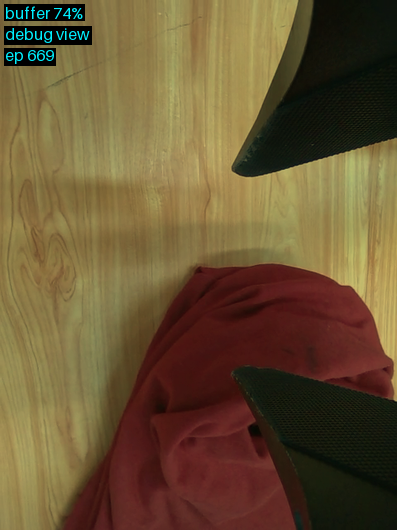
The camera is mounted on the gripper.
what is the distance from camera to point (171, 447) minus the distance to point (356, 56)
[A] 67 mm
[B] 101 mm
[B] 101 mm
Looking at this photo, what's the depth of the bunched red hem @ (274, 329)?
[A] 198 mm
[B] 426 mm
[A] 198 mm
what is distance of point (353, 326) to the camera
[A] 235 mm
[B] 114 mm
[A] 235 mm
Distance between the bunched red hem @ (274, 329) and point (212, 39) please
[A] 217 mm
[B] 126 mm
[A] 217 mm
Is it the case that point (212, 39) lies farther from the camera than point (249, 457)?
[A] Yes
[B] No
[A] Yes
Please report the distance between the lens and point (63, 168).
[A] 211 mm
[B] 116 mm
[A] 211 mm
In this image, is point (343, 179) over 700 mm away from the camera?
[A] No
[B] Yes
[A] No
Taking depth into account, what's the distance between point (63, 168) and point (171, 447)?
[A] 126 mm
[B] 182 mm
[B] 182 mm
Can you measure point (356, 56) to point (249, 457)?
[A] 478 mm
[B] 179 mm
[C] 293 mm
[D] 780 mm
[B] 179 mm
